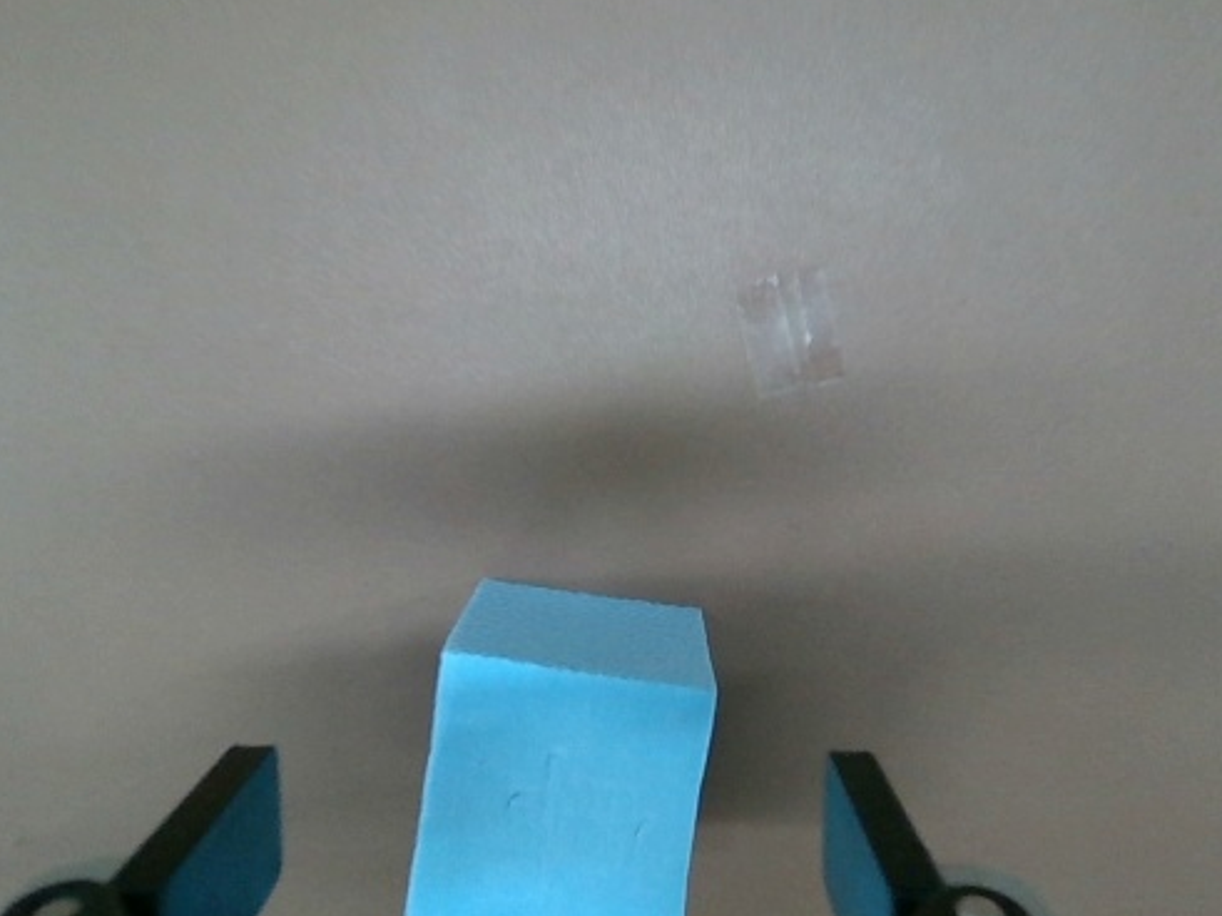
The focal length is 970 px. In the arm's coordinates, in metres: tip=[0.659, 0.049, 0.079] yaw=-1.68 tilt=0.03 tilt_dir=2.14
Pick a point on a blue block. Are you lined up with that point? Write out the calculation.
Blue block: at (558, 777)
Going straight down, the gripper lands at: (572, 677)
Gap right in the image ≈ -0.004 m
Gap up in the image ≈ -0.023 m
Image right, in the arm's axes = (cos(yaw), sin(yaw)) = (cos(-1.68), sin(-1.68)) = (-0.109, -0.994)
Image up, in the arm's axes = (-sin(yaw), cos(yaw)) = (0.994, -0.109)
Move = gap right · image right + gap up · image up = -0.004 · (-0.109, -0.994) + (-0.023) · (0.994, -0.109) = (-0.022, 0.006) m
Goal = tip + move = (0.659, 0.049) + (-0.022, 0.006) = (0.637, 0.055) m
Distance to move = √((-0.022)² + 0.006²) = 0.023 m
Lined up (within 0.02 m)? 0.023 ≥ 0.02, so no
